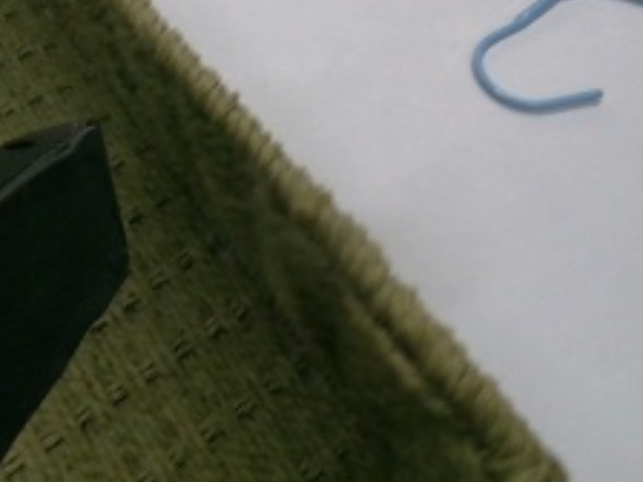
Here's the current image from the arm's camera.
Query: camera to the spot at pixel (299, 239) distance pls
Use millimeters.
Result: 104 millimetres
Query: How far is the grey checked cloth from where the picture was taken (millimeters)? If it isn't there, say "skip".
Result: skip
Query: Locate the hook and estimate the distance from the camera (millimeters). If it isn't there, say "skip".
Result: (483, 61), 276 millimetres
